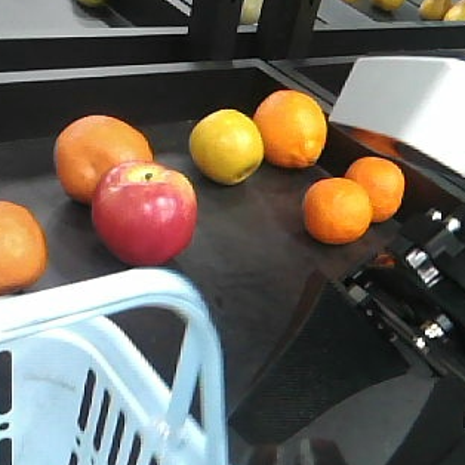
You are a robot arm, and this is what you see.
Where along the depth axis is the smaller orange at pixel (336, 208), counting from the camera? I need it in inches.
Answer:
The z-distance from the camera to the smaller orange at pixel (336, 208) is 30 in.
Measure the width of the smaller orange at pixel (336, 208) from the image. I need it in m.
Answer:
The real-world width of the smaller orange at pixel (336, 208) is close to 0.07 m.
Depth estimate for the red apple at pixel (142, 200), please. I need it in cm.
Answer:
The red apple at pixel (142, 200) lies at roughly 63 cm from the camera.
